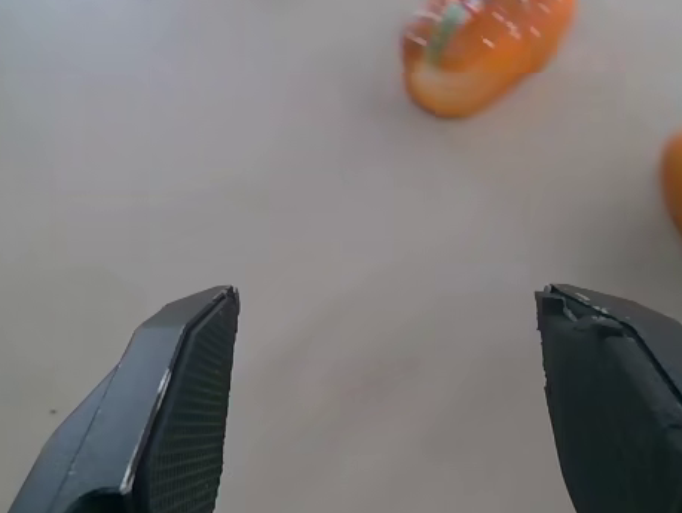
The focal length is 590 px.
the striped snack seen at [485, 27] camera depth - 0.195 m
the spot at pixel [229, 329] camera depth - 0.095 m
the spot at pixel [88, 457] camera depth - 0.061 m
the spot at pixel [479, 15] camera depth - 0.195 m
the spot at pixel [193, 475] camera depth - 0.073 m
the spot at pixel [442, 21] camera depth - 0.197 m
